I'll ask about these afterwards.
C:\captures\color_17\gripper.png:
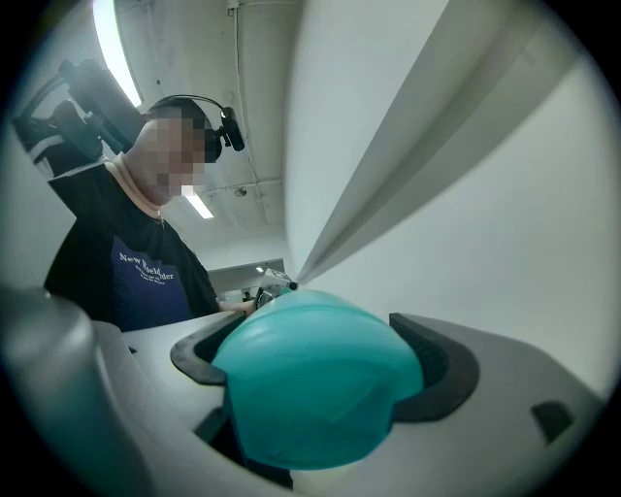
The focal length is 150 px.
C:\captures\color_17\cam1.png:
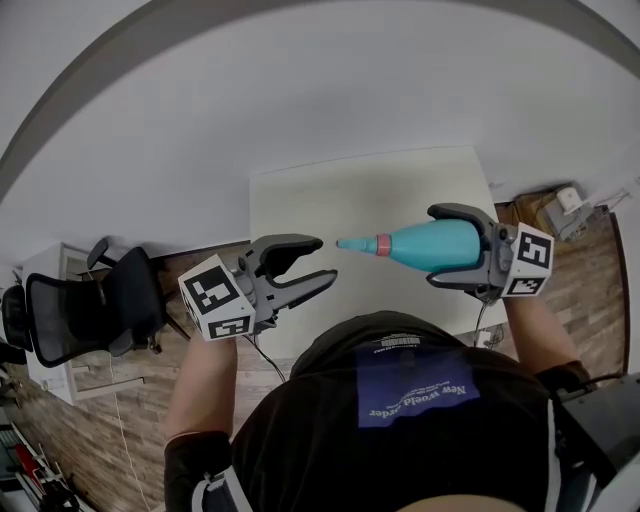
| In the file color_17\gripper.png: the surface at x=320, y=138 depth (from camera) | 55 centimetres |
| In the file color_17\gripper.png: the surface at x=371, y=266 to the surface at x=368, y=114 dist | 56 centimetres |
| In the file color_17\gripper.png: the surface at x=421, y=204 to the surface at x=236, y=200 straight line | 311 centimetres |
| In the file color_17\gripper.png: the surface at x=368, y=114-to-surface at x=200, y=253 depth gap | 290 centimetres |
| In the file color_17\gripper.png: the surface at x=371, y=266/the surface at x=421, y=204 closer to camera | The surface at x=421, y=204 |
